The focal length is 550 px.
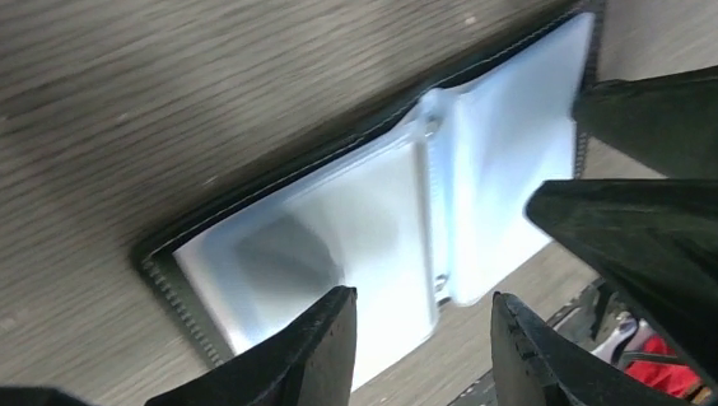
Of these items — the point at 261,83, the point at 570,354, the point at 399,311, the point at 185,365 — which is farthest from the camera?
the point at 399,311

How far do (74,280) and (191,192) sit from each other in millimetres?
28

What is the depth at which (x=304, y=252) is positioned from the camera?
14.2 cm

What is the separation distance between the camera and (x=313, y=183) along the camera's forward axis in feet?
0.438

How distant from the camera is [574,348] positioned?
3.67 inches

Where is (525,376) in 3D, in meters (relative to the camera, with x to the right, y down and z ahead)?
(0.027, 0.028, 0.086)

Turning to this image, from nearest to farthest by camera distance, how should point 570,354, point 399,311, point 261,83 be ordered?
point 570,354
point 261,83
point 399,311

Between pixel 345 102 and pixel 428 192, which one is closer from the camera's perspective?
pixel 345 102

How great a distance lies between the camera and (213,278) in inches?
5.14

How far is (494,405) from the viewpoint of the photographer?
334mm

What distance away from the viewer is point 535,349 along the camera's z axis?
0.091 metres

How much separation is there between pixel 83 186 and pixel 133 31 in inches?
1.19

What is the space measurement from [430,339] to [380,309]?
0.068m

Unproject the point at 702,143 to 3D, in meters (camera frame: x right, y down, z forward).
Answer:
(0.112, -0.020, 0.168)

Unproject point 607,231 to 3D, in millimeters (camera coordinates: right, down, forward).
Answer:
(67, 7, 140)

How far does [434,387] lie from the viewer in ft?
0.864

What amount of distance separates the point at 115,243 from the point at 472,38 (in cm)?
10.0

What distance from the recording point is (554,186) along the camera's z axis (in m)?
0.148

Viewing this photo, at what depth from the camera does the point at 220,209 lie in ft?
0.416

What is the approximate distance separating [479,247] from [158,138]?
11.5cm

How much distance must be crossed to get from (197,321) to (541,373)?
8.6 cm

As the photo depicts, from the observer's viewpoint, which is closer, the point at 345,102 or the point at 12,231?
the point at 12,231

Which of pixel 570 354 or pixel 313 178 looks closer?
pixel 570 354
